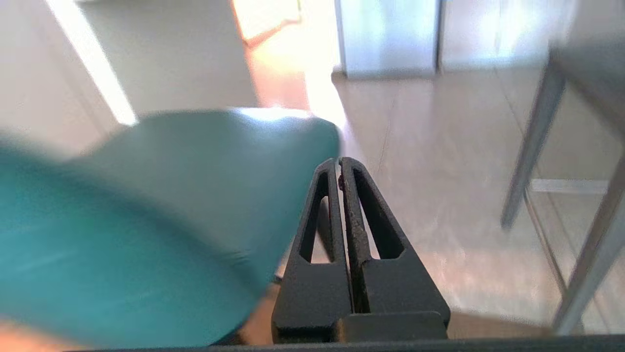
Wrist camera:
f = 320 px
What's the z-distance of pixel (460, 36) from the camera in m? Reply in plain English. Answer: 2.02 meters from the camera.
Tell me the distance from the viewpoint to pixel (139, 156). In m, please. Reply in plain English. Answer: I'd say 0.40 meters.
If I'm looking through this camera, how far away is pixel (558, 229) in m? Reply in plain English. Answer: 0.97 meters, roughly.
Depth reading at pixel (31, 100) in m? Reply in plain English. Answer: It's roughly 1.43 meters from the lens.
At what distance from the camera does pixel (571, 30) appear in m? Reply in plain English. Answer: Looks like 1.82 meters.
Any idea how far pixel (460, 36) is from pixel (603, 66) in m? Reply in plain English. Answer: Estimated: 1.69 meters.
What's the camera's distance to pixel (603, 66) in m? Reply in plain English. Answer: Somewhere near 0.55 meters.
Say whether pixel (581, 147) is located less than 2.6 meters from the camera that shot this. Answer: yes
